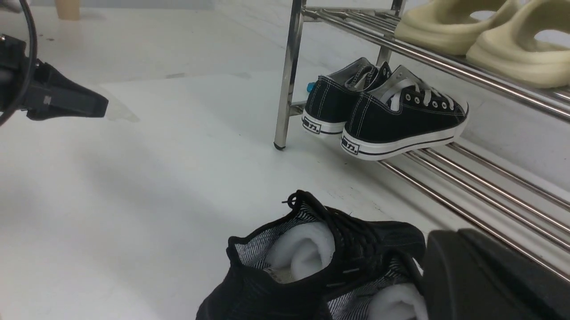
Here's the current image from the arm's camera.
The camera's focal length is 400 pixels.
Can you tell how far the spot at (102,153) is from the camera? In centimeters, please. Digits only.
58.4

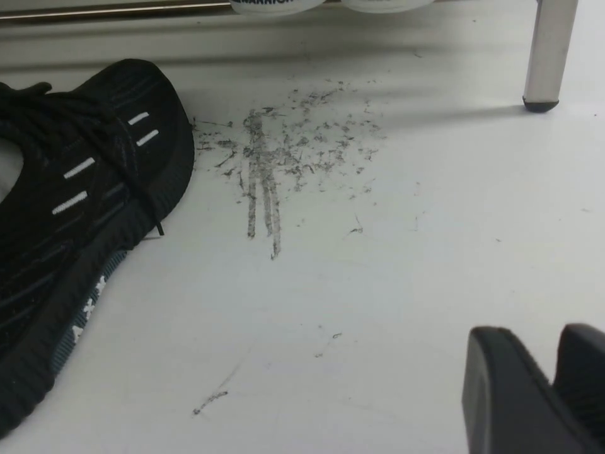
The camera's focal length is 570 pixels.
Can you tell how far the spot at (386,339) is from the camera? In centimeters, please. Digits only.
26.6

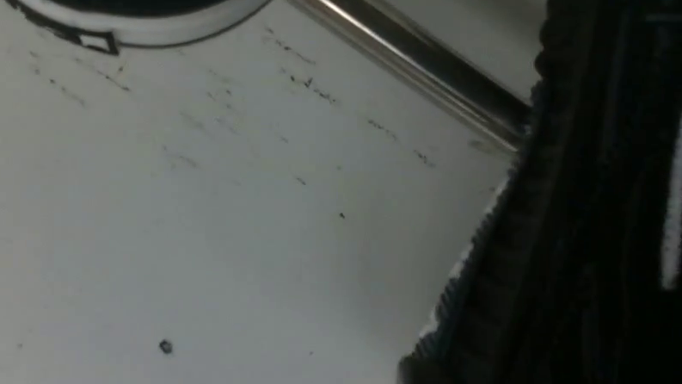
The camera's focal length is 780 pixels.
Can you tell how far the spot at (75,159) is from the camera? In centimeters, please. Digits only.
20.6

